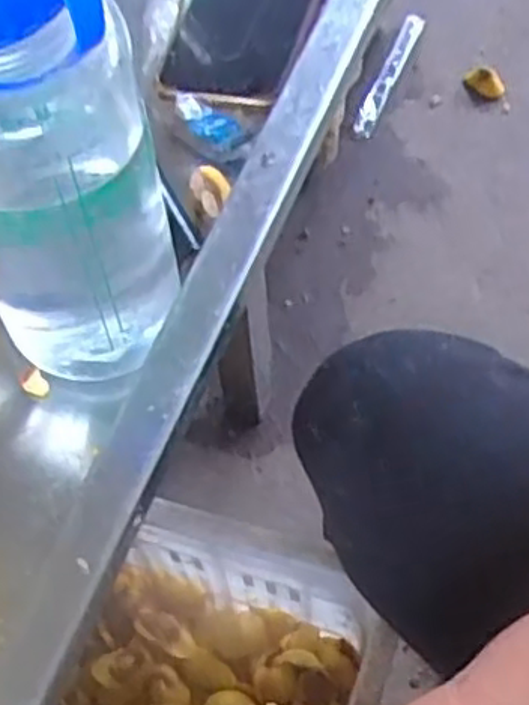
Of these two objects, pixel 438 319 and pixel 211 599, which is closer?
pixel 211 599

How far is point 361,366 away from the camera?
1.599 feet

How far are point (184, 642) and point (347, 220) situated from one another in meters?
0.538

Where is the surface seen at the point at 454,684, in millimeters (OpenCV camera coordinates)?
(75, 131, 345)

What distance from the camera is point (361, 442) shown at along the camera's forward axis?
463 millimetres

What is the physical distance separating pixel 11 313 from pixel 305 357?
515 millimetres

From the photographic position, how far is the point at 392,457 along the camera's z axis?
0.457m

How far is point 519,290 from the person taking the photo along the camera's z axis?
979 millimetres

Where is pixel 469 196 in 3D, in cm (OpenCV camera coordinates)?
(22.9, -16.8, 106.2)

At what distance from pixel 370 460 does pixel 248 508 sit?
40.3 cm

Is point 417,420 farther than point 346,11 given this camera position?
No

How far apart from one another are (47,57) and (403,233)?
2.387 ft

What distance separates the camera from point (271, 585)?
61.0cm

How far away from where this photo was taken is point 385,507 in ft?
1.522

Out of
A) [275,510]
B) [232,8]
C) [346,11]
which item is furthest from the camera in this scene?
[275,510]

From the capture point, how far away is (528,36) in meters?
1.176

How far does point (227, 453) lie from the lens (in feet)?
2.926

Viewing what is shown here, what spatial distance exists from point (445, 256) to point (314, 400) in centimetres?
53.7

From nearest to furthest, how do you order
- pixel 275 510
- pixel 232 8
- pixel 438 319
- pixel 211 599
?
pixel 232 8 < pixel 211 599 < pixel 275 510 < pixel 438 319

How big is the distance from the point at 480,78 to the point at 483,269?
0.849 feet

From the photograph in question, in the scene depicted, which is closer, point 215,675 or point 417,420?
point 417,420

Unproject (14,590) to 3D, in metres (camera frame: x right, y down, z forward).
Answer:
(-0.117, 0.111, 0.422)

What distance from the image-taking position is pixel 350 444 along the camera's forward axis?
47.0cm
